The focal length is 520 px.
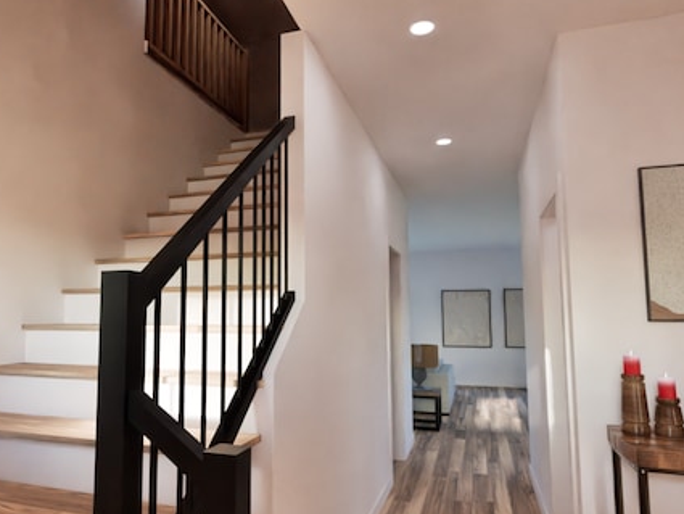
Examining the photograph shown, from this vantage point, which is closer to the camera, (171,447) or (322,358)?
(171,447)

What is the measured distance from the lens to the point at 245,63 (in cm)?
439

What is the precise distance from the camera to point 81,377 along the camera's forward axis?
1.79m

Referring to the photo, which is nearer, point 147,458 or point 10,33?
point 147,458

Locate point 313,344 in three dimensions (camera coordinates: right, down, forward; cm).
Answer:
(-13, 39, 228)

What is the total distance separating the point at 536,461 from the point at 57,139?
3947mm

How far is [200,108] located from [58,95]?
155 cm

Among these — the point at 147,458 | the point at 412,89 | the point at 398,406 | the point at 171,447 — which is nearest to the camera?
the point at 171,447

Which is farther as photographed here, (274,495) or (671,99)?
(671,99)

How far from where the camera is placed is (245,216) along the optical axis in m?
2.83

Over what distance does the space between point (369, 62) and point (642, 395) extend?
6.25 feet

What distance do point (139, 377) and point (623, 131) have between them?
2.20 meters

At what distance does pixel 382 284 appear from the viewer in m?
4.12

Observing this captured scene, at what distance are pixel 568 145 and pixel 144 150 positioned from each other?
2.37m

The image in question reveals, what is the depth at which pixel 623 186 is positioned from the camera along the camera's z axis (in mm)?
2307

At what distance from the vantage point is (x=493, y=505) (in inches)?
152

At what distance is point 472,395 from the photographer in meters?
9.09

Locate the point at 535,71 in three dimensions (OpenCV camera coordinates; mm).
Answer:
(993, -964, 2844)

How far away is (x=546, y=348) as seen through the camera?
3408 millimetres

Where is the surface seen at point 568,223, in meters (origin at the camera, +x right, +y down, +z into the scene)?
(0.96, -0.14, 2.34)

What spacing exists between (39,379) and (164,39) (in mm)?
2298

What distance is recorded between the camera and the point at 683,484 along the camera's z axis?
84.7 inches

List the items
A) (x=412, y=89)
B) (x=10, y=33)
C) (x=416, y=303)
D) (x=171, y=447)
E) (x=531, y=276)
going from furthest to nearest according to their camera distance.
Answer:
(x=416, y=303) > (x=531, y=276) > (x=412, y=89) > (x=10, y=33) > (x=171, y=447)
